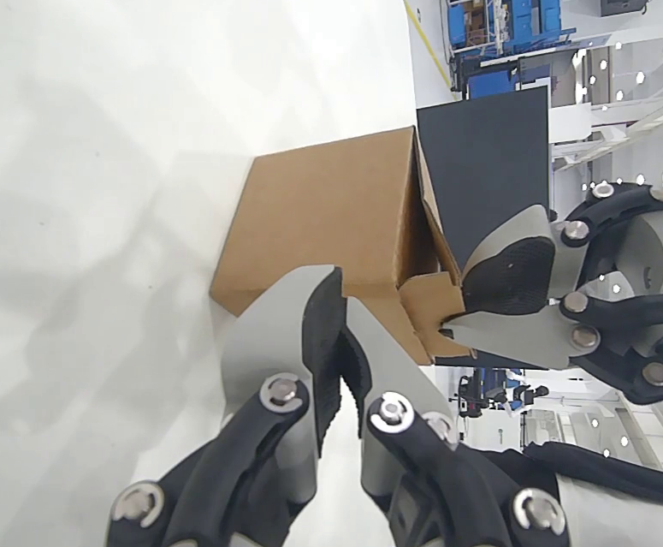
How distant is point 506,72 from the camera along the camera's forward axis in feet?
19.390

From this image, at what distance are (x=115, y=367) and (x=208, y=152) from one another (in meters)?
0.101

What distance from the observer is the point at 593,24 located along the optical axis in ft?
18.043

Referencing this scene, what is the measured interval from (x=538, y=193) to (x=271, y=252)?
1024 millimetres

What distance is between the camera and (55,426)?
11.2 cm

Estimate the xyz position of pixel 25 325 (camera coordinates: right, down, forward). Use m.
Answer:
(-0.083, 0.014, 0.108)

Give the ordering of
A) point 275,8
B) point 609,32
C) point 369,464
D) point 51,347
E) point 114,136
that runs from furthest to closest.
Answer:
point 609,32 > point 275,8 > point 114,136 > point 51,347 > point 369,464

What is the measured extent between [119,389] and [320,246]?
0.091 m

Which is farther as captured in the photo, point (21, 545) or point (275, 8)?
point (275, 8)

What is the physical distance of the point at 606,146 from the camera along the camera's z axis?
21.375 ft

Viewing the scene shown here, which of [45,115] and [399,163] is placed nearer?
[45,115]

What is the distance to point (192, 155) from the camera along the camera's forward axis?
0.176 m

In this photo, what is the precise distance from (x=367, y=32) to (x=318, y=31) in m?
0.124

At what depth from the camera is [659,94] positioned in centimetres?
602.9

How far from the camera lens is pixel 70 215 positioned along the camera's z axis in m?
0.124

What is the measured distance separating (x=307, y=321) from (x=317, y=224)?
82 mm

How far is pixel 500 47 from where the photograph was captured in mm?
5743

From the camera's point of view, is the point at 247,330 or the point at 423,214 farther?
the point at 423,214

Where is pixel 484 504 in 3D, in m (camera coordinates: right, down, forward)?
(0.026, 0.039, 0.066)

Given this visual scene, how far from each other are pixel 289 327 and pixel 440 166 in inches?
42.28

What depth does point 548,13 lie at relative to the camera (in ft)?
17.870

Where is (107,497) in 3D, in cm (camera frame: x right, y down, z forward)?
(-7.2, 7.2, 12.4)

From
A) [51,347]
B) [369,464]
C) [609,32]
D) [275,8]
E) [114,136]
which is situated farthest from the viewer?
[609,32]
